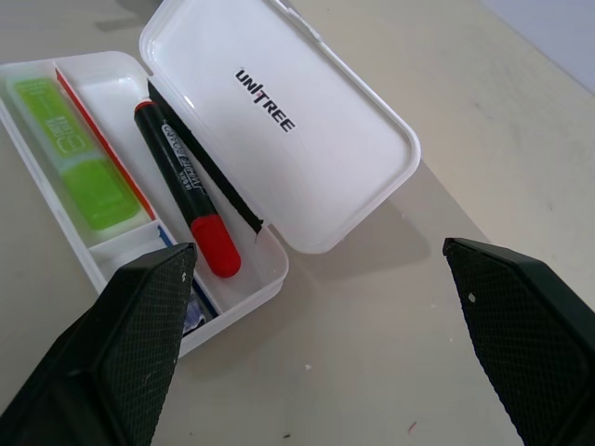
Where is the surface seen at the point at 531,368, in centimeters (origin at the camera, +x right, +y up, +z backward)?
(4.4, -2.7, -6.6)

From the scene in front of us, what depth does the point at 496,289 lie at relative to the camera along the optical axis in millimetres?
77

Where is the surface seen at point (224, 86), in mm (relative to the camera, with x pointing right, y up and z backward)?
(-41, 81, -218)

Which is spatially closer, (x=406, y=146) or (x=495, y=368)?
(x=495, y=368)

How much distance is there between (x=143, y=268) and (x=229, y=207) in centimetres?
14.0

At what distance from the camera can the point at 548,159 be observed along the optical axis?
35.6 cm

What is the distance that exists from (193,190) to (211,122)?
0.050m

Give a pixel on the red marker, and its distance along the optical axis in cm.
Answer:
[186, 182], 19.8 cm

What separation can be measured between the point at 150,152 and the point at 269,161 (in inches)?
2.97

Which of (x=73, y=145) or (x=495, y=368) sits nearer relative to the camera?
(x=495, y=368)

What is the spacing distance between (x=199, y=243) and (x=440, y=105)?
289 millimetres

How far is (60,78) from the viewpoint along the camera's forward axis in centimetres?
21.9

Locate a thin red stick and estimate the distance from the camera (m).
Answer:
[102, 140], 0.203 m

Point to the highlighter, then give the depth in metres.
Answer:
[74,148], 0.190 metres

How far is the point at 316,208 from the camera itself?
0.627ft

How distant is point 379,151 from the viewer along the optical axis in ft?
0.577

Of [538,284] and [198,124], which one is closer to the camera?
[538,284]

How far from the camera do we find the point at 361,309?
210 millimetres

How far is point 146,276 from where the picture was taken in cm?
7.1

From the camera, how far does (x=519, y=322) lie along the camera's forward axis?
69 mm
